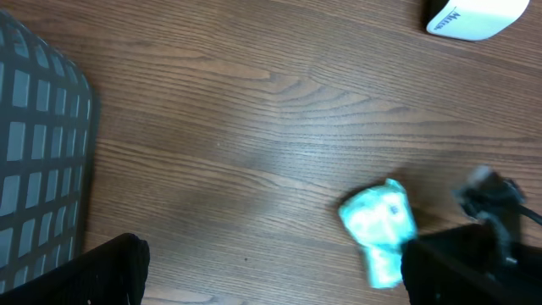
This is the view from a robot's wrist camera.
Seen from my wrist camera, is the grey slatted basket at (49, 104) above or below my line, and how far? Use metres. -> up 0.012
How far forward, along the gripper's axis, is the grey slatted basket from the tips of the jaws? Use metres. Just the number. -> 0.138
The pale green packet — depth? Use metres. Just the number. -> 0.323
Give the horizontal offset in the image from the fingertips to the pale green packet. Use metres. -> right 0.122
